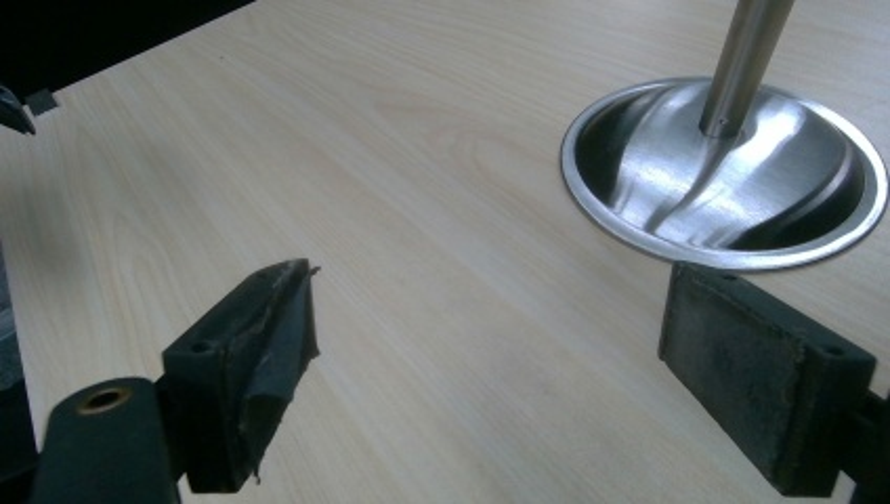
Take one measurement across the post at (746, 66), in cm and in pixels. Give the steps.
Physical span ≈ 1.9 cm
Endpoints: (720, 55), (762, 73)
Span in the image = √((762 - 720)² + (73 - 55)²) = 46 px
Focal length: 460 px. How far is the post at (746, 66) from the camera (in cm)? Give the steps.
Depth = focal length × physical span / span in the image = 460 × 1.9 / 46 = 19.0 cm
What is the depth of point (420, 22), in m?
0.387
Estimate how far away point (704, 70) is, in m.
0.286
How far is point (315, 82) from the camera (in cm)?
34.9
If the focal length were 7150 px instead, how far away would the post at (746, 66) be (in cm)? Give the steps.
Depth = focal length × physical span / span in the image = 7150 × 1.9 / 46 = 295.3 cm
